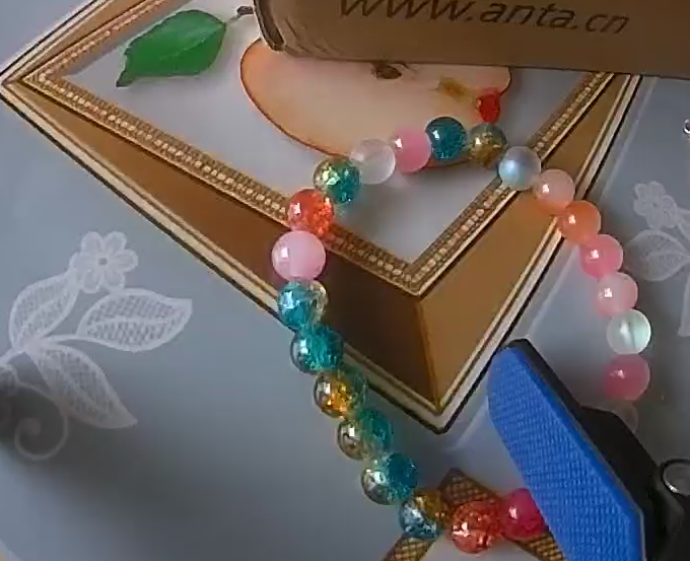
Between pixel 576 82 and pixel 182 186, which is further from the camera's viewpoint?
pixel 576 82

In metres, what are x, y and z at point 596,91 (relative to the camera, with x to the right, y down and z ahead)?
(0.073, -0.050, 0.162)

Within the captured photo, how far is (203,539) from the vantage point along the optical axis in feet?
0.356

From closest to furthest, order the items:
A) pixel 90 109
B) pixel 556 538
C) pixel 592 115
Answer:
pixel 556 538 < pixel 90 109 < pixel 592 115

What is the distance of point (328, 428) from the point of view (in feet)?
0.393

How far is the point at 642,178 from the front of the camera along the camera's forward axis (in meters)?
0.154

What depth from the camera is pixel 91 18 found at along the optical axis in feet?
0.482

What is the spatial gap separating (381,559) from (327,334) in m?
0.046

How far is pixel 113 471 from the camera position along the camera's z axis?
110mm

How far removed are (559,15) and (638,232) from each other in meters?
0.057

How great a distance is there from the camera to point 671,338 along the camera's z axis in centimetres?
13.8

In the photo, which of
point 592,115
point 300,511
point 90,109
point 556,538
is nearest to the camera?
point 556,538

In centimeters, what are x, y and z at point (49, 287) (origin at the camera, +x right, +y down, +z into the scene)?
(-6.1, 0.3, 12.0)

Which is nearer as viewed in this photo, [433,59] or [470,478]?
[470,478]

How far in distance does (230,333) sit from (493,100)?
0.089 meters

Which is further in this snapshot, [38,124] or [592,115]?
[592,115]

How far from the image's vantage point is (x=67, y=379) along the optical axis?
115 millimetres

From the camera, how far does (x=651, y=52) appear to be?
0.155 meters

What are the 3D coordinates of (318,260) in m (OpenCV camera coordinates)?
(-0.005, -0.004, 0.124)

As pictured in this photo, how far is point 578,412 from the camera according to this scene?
0.095 meters

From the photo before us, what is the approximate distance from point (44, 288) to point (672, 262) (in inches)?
5.87

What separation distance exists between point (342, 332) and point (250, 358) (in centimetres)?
1.9

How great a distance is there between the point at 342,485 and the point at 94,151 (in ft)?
0.300
